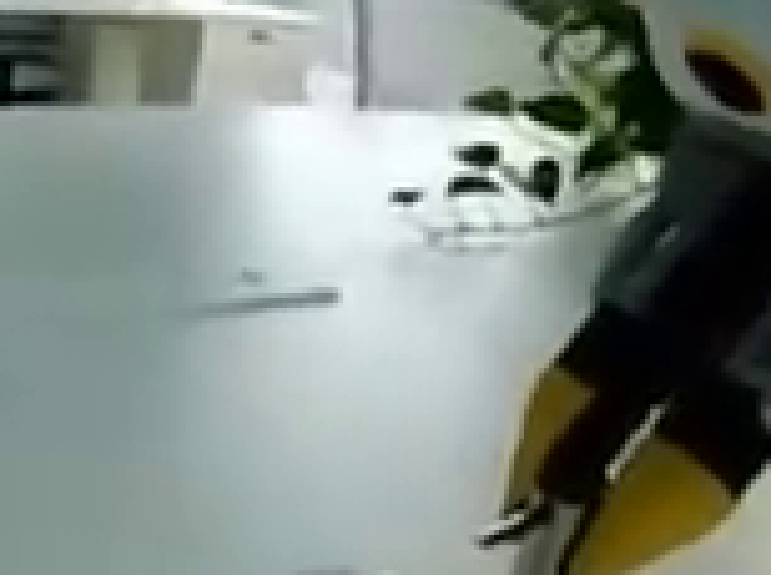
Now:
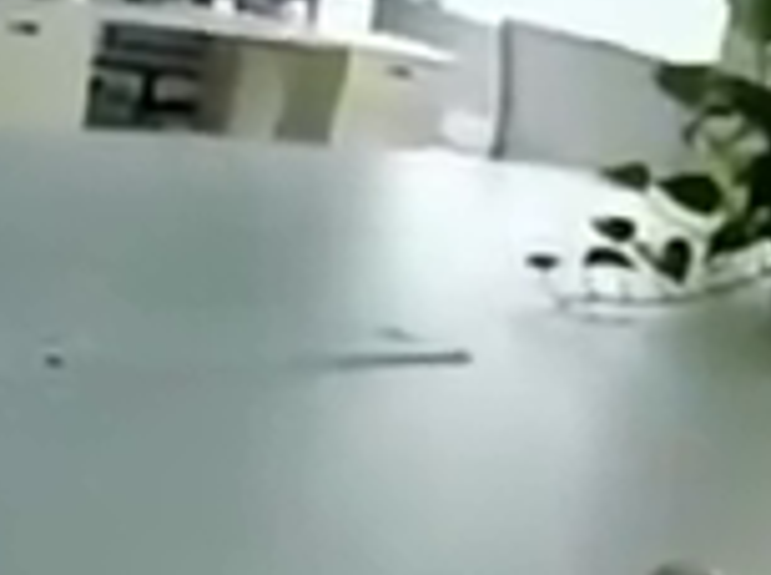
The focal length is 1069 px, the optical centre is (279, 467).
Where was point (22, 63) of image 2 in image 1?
out of view
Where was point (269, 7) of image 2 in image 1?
out of view
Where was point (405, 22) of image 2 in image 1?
out of view
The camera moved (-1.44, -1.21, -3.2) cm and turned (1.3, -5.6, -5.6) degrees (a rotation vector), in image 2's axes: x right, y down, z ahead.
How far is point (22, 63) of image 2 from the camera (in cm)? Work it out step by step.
In image 1: out of view, so can't triangulate
Depth by eye ≈ 271.9 cm
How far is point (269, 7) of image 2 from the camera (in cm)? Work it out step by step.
In image 1: out of view, so can't triangulate
Depth by eye ≈ 377.4 cm
